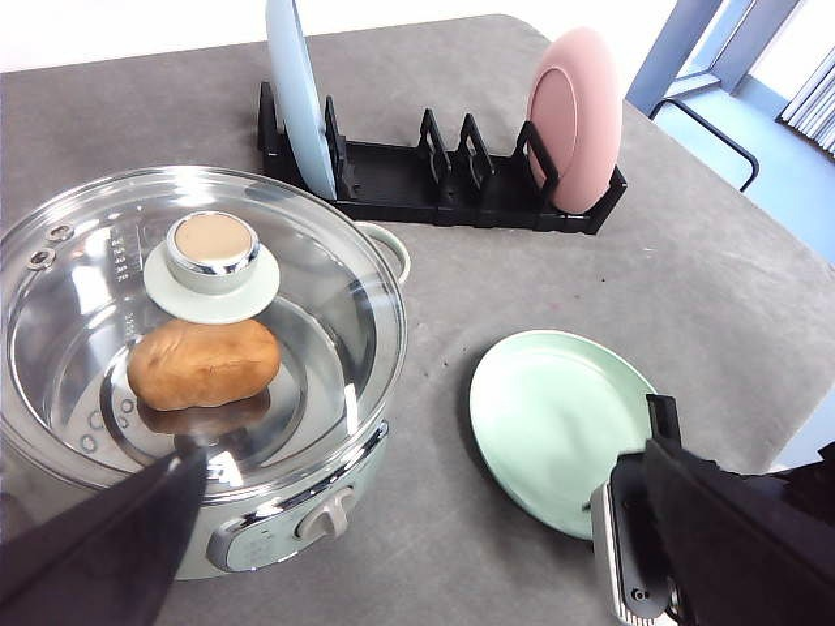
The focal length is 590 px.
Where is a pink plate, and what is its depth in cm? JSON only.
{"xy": [577, 118], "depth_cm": 61.6}
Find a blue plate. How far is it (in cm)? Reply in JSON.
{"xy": [296, 91], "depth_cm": 50.3}
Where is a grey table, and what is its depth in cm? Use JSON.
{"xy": [731, 261], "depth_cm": 80.2}
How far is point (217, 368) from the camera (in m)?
0.385
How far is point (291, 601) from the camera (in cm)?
39.8
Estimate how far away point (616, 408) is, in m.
0.582
